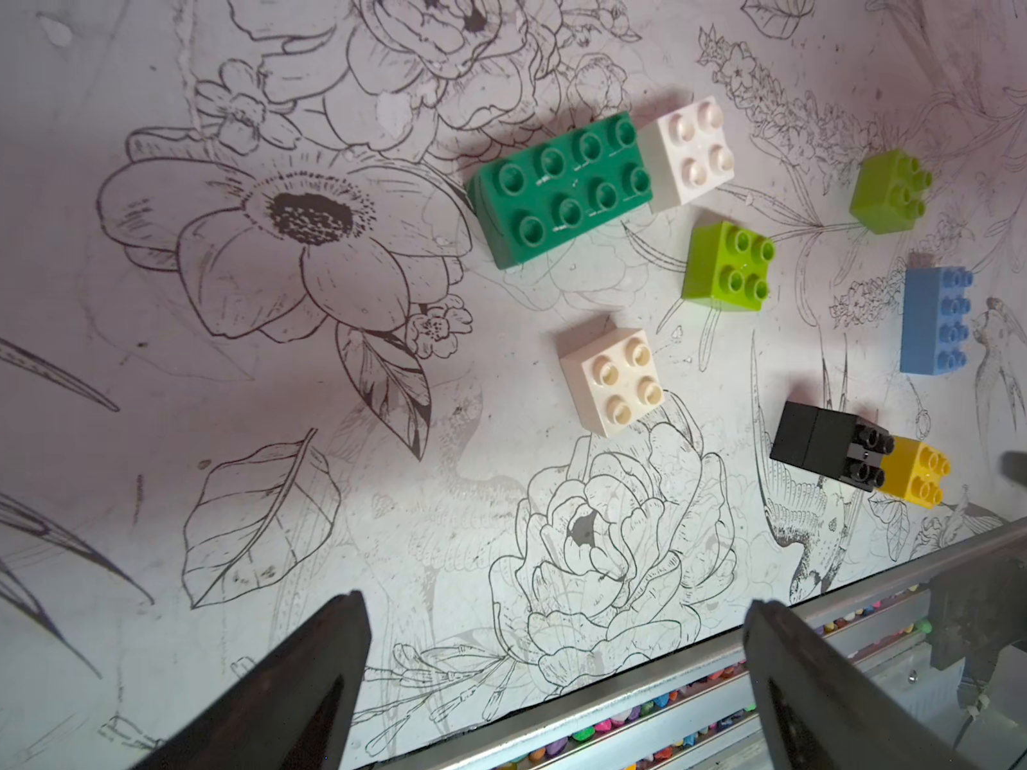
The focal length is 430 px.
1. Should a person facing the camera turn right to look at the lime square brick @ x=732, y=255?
No
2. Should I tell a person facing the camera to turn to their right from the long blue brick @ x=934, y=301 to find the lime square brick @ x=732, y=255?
Yes
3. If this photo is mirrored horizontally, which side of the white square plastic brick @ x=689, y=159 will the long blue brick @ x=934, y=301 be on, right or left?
Left
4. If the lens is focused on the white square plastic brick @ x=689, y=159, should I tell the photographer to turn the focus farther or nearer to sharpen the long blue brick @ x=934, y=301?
Farther
